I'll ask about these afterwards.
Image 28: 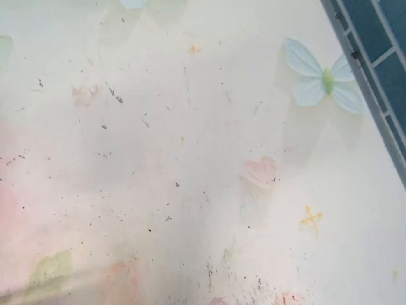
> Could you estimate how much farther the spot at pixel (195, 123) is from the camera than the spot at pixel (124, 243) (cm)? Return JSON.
{"value_cm": 5.7}
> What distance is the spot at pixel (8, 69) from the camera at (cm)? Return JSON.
{"value_cm": 26.2}
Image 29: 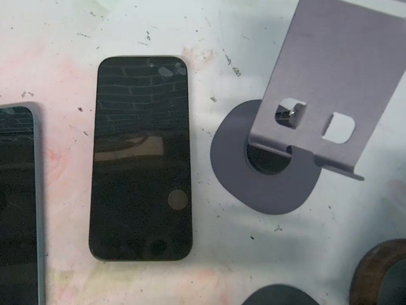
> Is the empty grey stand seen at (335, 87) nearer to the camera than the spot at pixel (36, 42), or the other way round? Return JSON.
{"value": "empty grey stand seen at (335, 87)"}
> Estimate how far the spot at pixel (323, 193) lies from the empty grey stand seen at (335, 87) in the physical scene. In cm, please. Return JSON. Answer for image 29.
{"value_cm": 9.4}
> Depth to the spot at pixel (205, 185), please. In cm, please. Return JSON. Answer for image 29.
{"value_cm": 21.1}
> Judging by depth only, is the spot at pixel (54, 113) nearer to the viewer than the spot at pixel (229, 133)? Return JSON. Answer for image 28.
{"value": true}
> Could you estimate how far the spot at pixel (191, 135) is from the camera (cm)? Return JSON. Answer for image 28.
{"value_cm": 29.3}
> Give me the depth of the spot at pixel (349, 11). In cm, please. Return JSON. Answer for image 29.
{"value_cm": 15.0}
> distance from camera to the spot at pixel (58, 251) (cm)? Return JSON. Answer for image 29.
{"value_cm": 17.8}
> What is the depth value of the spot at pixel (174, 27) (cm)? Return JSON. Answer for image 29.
{"value_cm": 25.2}
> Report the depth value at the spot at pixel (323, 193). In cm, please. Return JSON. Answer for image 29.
{"value_cm": 22.6}
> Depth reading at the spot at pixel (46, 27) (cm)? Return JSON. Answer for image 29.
{"value_cm": 23.1}
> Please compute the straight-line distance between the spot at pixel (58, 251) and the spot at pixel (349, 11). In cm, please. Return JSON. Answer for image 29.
{"value_cm": 21.3}
